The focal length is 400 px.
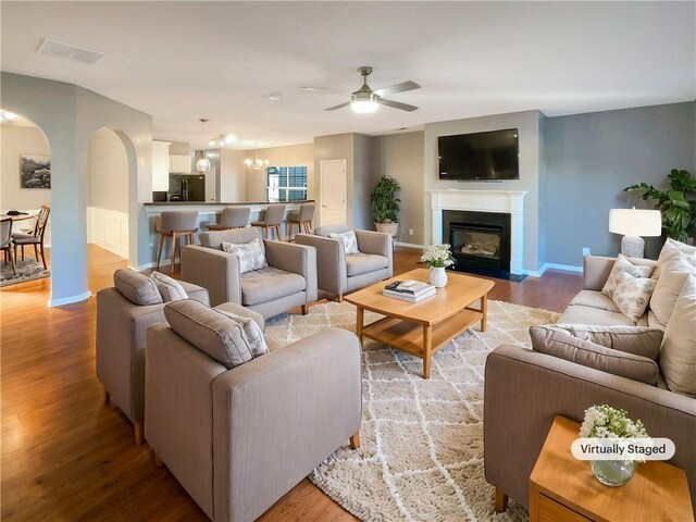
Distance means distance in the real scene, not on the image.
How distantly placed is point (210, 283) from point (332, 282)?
143 cm

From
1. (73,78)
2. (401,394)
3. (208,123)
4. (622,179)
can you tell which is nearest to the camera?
(401,394)

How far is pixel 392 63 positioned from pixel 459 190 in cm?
338

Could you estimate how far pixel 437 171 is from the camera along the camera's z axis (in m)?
6.90

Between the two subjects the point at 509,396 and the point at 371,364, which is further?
the point at 371,364

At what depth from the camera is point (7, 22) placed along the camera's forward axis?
9.16ft

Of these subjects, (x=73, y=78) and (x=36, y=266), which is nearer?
(x=73, y=78)

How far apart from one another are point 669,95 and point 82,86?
6879 mm

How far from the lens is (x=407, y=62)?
359cm

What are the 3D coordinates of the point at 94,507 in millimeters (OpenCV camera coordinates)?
(-1078, 1046, 1684)

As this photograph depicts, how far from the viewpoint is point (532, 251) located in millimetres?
6062

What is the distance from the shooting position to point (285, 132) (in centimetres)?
793

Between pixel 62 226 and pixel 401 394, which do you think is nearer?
pixel 401 394

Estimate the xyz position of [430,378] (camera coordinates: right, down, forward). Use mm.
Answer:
(578, 830, 2791)

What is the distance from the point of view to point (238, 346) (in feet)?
5.18

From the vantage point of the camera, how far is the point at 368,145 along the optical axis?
8.50m

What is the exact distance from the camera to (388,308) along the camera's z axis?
9.88 feet

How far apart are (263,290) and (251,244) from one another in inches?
31.3

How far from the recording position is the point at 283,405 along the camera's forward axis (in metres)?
1.55

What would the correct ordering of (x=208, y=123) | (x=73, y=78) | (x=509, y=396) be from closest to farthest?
1. (x=509, y=396)
2. (x=73, y=78)
3. (x=208, y=123)

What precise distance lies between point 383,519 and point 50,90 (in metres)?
5.04

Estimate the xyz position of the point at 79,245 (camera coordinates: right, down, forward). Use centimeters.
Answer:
(-312, -18, 462)

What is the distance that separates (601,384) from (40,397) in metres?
3.09
